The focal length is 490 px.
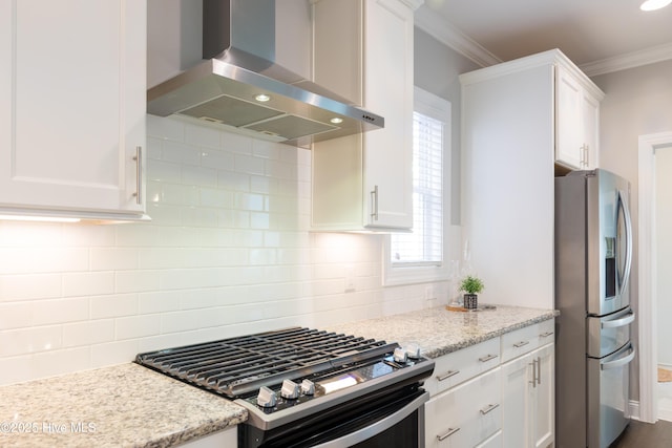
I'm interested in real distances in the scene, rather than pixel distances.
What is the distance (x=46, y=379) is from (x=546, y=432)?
8.84 feet

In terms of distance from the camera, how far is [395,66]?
7.79 ft

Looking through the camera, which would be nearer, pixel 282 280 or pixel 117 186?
pixel 117 186

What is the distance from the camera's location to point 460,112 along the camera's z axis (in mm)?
3506

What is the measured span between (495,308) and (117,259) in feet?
7.59

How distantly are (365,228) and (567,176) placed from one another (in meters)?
1.63

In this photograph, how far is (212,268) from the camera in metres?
1.97

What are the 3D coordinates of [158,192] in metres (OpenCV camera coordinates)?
(-0.66, -0.12, 1.80)

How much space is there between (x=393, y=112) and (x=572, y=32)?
1.89m

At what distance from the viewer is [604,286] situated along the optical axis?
2.99 meters

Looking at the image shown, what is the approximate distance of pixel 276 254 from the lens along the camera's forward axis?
2.22 m

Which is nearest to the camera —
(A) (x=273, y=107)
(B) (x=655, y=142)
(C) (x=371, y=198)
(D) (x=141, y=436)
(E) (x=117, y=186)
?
(D) (x=141, y=436)

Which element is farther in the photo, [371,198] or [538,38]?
[538,38]

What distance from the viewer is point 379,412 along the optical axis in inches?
62.0

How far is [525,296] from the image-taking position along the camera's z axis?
3.19 m

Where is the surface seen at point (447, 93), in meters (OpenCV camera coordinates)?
(0.78, -0.90, 3.38)

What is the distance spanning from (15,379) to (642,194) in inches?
161

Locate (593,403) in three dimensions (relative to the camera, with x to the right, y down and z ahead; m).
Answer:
(1.56, 1.08, 2.94)

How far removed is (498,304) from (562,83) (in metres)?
1.54

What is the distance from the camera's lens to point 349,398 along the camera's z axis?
1437mm

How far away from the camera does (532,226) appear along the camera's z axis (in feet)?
10.4

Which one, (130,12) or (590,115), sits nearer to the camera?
(130,12)

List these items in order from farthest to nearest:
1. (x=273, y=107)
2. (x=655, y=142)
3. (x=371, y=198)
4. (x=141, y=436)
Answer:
(x=655, y=142) → (x=371, y=198) → (x=273, y=107) → (x=141, y=436)
